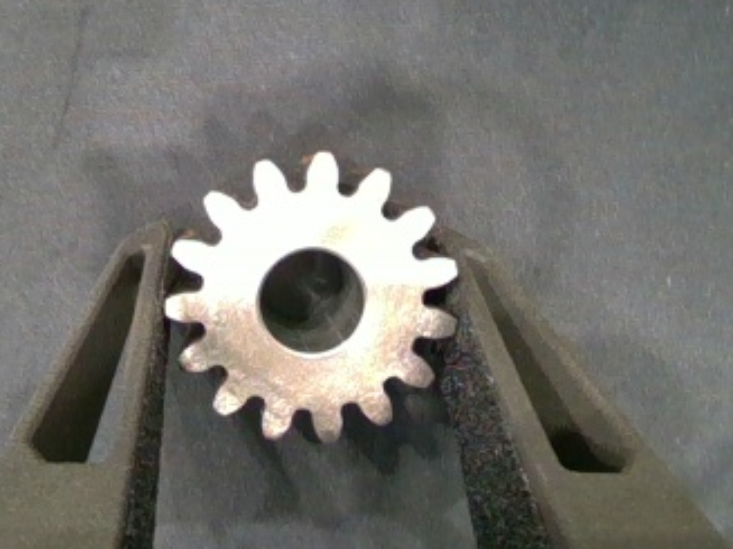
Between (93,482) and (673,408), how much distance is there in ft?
0.38

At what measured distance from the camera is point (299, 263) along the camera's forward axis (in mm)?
122

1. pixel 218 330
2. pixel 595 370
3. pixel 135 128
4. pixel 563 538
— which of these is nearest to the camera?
pixel 563 538

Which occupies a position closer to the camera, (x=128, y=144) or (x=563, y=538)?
(x=563, y=538)

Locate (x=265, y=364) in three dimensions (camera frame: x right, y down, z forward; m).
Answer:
(-0.014, 0.013, 0.102)

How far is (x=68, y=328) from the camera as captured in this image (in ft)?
0.41

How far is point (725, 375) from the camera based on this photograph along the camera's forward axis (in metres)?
0.15

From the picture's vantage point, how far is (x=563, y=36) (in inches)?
5.29

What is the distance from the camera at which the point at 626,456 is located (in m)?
0.09

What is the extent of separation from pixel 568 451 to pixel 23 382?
0.298 ft

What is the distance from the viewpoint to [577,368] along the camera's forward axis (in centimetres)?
9.6

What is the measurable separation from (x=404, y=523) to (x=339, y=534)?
13 millimetres

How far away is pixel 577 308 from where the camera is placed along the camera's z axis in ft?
0.47

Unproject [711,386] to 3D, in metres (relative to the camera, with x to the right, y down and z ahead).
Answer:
(0.064, 0.021, 0.150)

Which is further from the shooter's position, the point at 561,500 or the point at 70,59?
the point at 70,59

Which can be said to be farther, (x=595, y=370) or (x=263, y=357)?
(x=595, y=370)

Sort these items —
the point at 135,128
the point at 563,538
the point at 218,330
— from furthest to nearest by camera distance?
the point at 135,128, the point at 218,330, the point at 563,538

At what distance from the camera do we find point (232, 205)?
0.10 meters

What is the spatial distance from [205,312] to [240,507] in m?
0.05

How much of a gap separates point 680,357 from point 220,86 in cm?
9.9

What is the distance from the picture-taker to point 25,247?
12.0 centimetres

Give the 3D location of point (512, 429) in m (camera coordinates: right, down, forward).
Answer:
(0.016, 0.018, 0.087)

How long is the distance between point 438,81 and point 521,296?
4.5cm
